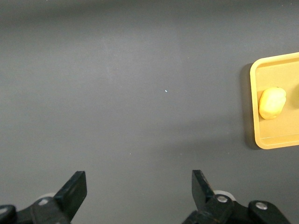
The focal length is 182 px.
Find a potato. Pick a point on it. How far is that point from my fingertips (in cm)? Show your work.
Where the fingertips would meet: at (139, 182), depth ≈ 16.4 cm
Potato: at (272, 103), depth ≈ 48.5 cm
Ahead = object depth - fingertip depth = 48.5 - 16.4 = 32.1 cm
Right of the fingertips ≈ 33.7 cm
Down from the fingertips ≈ -9.0 cm
Straight-line distance = √(ahead² + right² + down²) = √(32.1² + 33.7² + (-9.0)²) = 47.4 cm
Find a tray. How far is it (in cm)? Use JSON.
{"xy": [275, 141], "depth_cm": 53.9}
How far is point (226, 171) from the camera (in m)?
0.57
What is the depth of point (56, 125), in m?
0.56
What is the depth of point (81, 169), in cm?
58.3
